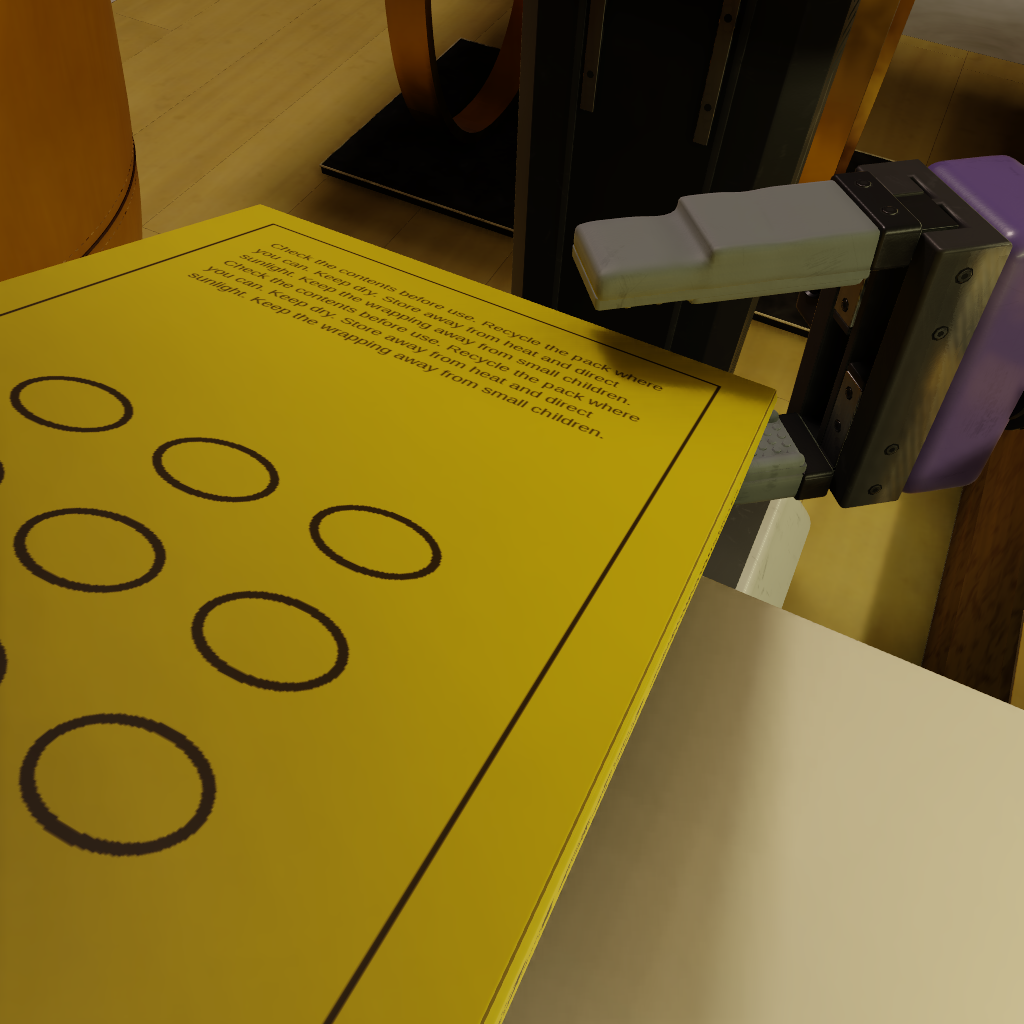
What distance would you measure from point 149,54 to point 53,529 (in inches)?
80.59

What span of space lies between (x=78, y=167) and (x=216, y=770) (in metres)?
0.733

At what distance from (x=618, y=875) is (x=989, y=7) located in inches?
99.97

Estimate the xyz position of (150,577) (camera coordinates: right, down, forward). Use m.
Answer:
(-0.057, 0.010, 0.135)

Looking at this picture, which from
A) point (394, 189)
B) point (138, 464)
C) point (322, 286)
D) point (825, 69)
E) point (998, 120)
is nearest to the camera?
point (138, 464)

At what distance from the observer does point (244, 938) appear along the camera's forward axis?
0.094 metres

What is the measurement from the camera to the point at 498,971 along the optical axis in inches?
3.78

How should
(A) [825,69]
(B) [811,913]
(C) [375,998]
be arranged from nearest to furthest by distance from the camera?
(C) [375,998] < (B) [811,913] < (A) [825,69]

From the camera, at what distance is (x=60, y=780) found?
0.343 feet

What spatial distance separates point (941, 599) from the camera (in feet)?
3.532

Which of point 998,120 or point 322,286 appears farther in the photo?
point 998,120

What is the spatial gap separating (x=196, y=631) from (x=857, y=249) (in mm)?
185

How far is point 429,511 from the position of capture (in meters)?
0.163

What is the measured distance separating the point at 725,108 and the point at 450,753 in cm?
59.8

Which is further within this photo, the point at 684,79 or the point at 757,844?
the point at 684,79

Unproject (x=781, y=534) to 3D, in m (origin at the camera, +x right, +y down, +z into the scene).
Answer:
(0.273, 0.023, 0.870)

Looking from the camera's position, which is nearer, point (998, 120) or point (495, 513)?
point (495, 513)

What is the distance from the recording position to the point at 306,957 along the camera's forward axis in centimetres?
9.3

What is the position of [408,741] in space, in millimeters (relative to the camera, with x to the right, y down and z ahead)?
(-14, 32, 119)

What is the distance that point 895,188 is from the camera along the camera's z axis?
23.3 centimetres

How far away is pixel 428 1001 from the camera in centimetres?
9.2

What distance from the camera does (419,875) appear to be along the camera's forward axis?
103 mm

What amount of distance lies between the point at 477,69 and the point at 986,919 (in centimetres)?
190.0
